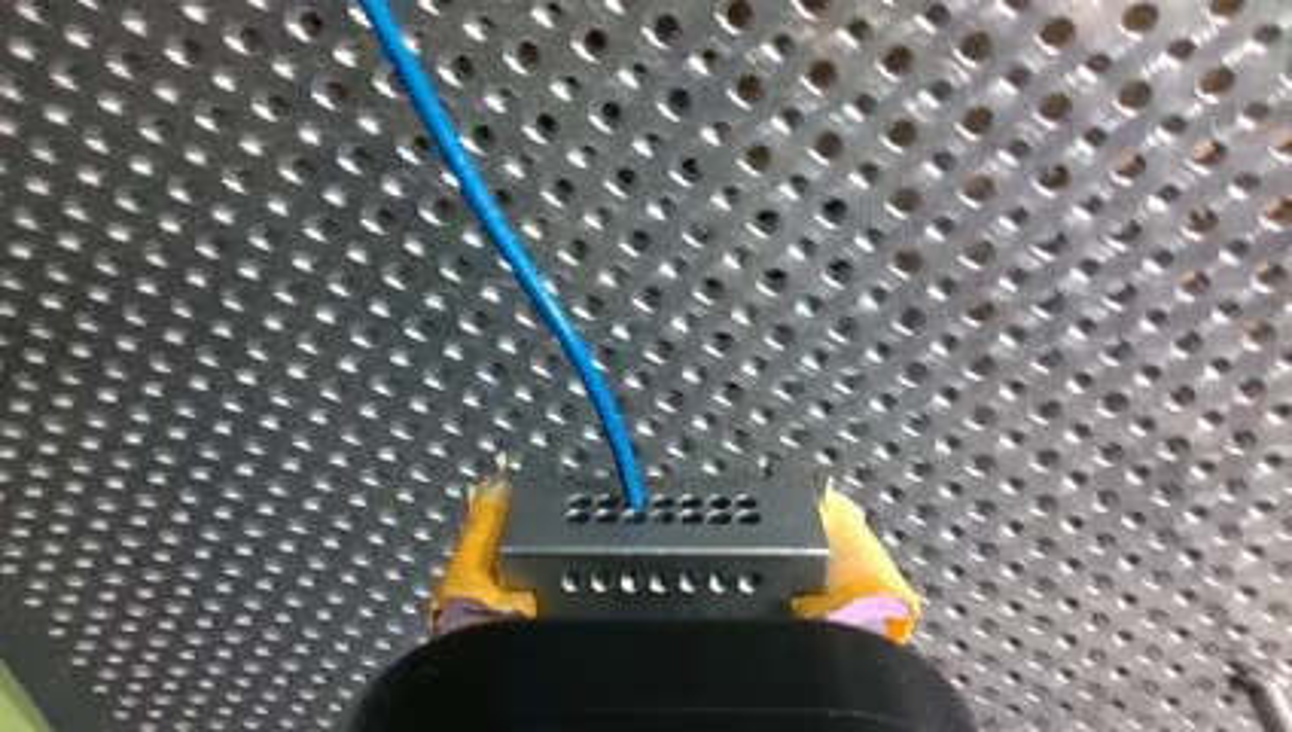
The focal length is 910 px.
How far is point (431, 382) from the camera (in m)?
0.32
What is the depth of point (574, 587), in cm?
11.8
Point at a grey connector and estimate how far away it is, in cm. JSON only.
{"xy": [665, 529], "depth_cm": 11.8}
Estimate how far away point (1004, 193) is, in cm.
26.2
